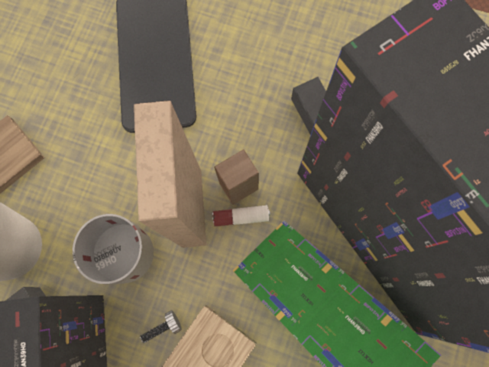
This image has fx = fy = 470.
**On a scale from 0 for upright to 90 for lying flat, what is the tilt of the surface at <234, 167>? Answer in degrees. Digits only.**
90

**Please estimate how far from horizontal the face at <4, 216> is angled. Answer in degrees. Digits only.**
83

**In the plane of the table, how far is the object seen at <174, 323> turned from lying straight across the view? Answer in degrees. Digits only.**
28

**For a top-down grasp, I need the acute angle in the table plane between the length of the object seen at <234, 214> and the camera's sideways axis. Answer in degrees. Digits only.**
6

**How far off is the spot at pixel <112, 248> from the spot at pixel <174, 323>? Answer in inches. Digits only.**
3.4

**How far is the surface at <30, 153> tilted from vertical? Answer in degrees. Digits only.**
90

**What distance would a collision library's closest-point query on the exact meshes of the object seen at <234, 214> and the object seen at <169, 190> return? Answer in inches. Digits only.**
0.3

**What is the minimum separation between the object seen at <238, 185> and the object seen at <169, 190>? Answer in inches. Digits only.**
0.6

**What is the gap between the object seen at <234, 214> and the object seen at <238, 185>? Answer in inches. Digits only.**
0.2

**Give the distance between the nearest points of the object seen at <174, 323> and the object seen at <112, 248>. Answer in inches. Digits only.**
1.5

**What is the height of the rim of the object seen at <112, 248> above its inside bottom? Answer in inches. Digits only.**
1.7

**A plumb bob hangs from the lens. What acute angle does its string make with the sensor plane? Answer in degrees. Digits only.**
77

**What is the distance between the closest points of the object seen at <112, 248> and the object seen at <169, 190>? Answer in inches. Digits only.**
1.0

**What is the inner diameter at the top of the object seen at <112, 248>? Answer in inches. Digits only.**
2.1

